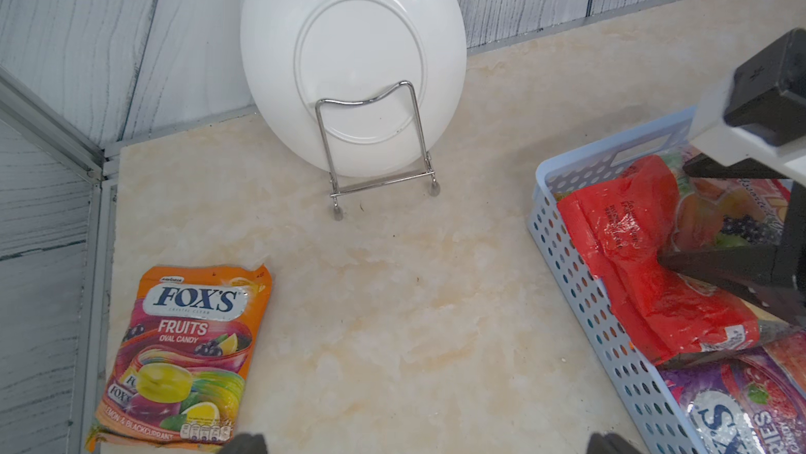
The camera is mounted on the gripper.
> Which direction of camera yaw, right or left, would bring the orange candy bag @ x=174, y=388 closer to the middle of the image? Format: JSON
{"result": "left"}
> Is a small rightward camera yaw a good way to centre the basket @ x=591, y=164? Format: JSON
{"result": "yes"}
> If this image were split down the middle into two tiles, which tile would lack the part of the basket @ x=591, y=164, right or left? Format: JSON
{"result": "left"}
